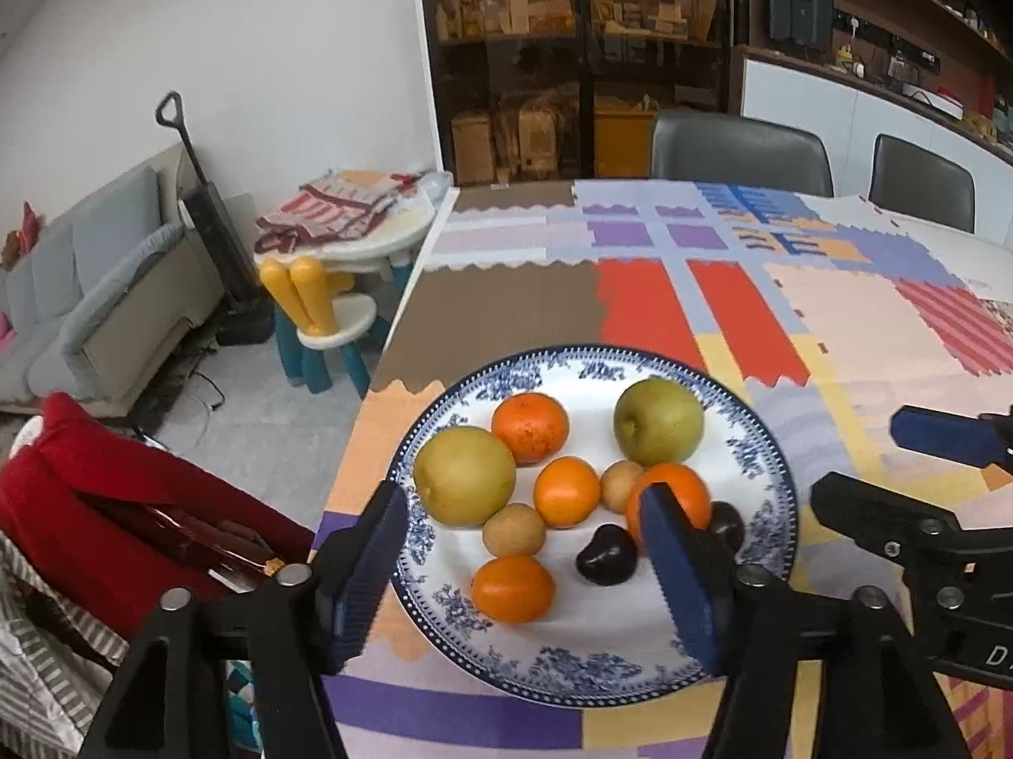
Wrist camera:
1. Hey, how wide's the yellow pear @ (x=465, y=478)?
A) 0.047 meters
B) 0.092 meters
A
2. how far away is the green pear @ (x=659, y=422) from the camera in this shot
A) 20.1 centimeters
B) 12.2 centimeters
A
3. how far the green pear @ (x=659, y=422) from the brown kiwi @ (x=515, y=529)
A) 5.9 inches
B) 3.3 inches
B
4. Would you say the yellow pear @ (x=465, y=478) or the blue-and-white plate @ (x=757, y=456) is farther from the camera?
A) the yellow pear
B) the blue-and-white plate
B
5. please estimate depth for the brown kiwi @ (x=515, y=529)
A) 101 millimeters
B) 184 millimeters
B
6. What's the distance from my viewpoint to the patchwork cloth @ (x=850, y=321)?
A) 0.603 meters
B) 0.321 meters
B
